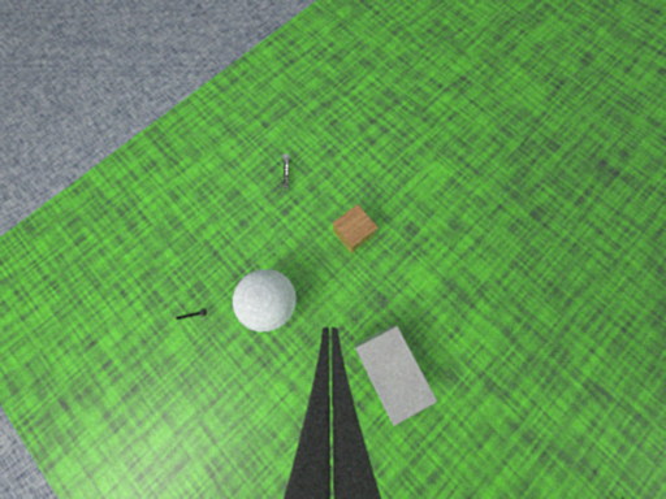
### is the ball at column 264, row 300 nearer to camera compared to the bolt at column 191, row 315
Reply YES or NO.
YES.

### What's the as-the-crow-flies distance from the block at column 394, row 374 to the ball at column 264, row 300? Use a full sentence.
From the block at column 394, row 374 to the ball at column 264, row 300 it is 0.126 metres.

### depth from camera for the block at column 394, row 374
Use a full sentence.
The camera depth at the block at column 394, row 374 is 0.241 metres.

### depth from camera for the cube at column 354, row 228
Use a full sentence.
Relative to the camera, the cube at column 354, row 228 sits at a depth of 0.275 metres.

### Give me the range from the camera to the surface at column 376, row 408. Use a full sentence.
The surface at column 376, row 408 is at a depth of 0.266 metres.

